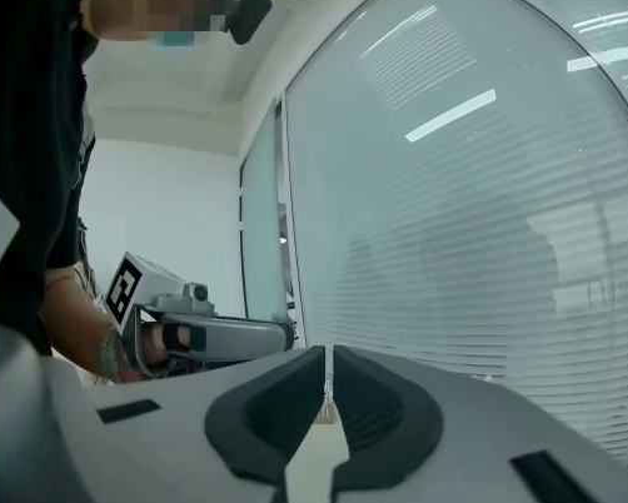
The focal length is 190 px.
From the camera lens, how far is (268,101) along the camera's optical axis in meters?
1.166

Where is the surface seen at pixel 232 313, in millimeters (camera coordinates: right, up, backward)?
(-678, -508, -1468)

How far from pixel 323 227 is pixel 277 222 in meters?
0.336

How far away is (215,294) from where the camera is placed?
56.72 inches

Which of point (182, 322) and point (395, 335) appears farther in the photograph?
point (395, 335)

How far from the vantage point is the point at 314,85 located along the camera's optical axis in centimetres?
75.6

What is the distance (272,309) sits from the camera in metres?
0.962

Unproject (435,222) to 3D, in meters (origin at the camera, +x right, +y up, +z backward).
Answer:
(0.277, 0.067, -0.379)

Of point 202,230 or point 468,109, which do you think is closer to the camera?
point 468,109

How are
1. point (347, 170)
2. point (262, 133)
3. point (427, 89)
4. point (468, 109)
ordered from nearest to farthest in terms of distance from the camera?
point (468, 109)
point (427, 89)
point (347, 170)
point (262, 133)

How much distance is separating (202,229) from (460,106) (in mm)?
1744

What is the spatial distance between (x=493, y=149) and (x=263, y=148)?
1.264m

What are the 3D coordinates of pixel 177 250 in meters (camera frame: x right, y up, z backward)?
(-1.098, 0.004, -1.351)

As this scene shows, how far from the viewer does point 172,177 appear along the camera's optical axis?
4.585 feet

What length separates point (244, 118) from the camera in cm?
171.7

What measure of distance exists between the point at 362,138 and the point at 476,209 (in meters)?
0.408

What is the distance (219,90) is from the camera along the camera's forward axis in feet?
5.508

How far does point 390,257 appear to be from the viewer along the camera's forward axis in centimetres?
47.7

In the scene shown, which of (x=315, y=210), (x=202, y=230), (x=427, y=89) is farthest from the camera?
(x=202, y=230)

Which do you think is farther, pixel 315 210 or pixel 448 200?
pixel 315 210

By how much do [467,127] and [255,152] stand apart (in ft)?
4.505

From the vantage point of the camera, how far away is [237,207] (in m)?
1.655

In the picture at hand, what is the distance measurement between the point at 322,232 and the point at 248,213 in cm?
92.5
